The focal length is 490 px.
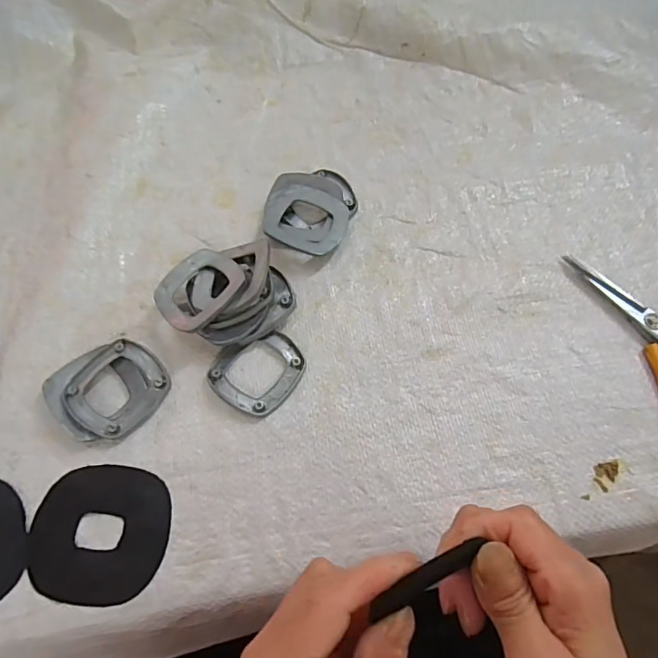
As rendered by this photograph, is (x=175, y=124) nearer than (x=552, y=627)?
No

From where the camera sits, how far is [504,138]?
17.30 inches

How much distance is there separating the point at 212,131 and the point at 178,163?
1.80 inches

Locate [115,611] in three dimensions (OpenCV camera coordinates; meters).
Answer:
(-0.123, 0.162, 0.279)

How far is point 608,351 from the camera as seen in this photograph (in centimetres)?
34.8

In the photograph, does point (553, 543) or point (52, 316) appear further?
point (52, 316)

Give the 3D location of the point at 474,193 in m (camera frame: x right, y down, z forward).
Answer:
(0.123, -0.115, 0.412)

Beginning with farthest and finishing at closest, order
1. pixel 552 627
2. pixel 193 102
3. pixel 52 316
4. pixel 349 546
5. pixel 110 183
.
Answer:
1. pixel 193 102
2. pixel 110 183
3. pixel 52 316
4. pixel 349 546
5. pixel 552 627

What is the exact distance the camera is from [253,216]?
15.91 inches

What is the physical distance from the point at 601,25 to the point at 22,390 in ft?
1.96

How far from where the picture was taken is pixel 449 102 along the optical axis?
460 mm

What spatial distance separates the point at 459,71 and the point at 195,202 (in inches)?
11.27

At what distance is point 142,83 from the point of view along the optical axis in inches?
17.67

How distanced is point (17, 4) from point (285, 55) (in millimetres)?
254

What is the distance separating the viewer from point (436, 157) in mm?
432

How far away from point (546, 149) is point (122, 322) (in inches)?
15.24

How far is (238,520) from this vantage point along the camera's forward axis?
29.9 centimetres

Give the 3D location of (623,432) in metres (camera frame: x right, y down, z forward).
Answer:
(0.197, 0.069, 0.323)

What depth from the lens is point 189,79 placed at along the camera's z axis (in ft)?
1.53

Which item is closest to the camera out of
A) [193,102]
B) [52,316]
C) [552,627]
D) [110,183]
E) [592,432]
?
[552,627]

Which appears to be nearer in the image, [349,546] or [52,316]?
[349,546]

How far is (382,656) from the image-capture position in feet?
0.63

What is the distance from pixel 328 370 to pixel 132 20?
15.72 inches
